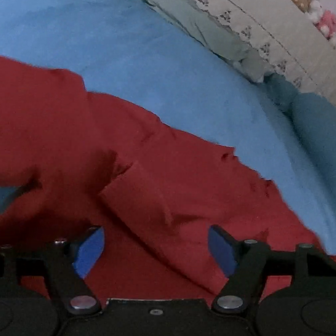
From the look of it, the surface at 24,53 is 228 millimetres from the camera.
The distance between the camera and the surface at 194,210 comes out to 226 millimetres.
Measured from the camera, the surface at 118,294 is 141 millimetres away.
Between the surface at 194,210 and the surface at 24,53, the distance is 258 millimetres.
